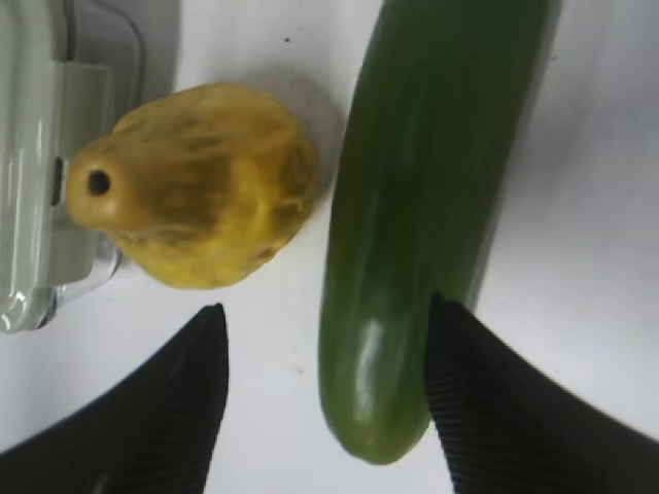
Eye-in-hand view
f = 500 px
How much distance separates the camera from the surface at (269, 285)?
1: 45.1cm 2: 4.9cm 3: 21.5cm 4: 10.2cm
3
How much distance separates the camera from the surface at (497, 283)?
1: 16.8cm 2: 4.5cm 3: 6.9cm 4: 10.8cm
1
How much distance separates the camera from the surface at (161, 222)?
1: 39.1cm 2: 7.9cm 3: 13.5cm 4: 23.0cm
3
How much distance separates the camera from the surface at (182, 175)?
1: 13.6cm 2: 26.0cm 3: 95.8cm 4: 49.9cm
1
